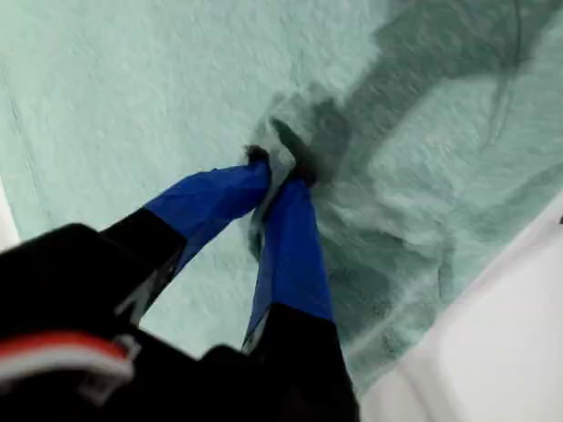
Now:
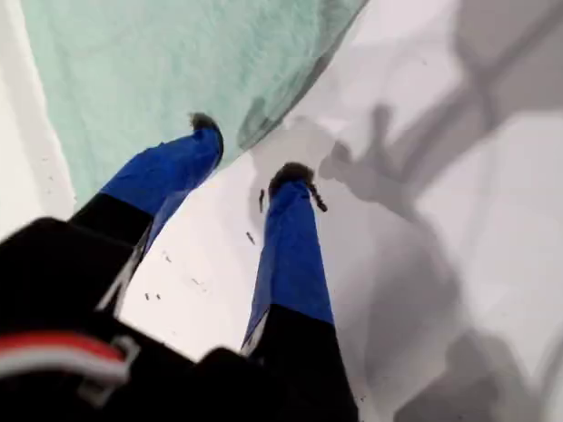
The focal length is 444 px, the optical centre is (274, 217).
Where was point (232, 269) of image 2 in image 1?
out of view
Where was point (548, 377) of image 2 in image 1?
out of view
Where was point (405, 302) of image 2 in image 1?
out of view
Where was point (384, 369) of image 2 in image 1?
out of view
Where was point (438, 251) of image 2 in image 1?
out of view
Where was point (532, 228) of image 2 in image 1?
out of view
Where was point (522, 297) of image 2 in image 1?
out of view
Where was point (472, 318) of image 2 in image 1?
out of view
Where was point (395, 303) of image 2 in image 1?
out of view
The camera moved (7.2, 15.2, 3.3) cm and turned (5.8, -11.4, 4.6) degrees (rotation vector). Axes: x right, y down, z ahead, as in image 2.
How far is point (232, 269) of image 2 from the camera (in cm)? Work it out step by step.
Match in image 1: out of view, so can't triangulate
Depth ≈ 22.1 cm
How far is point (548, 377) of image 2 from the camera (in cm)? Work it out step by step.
Match in image 1: out of view, so can't triangulate
Depth ≈ 15.1 cm
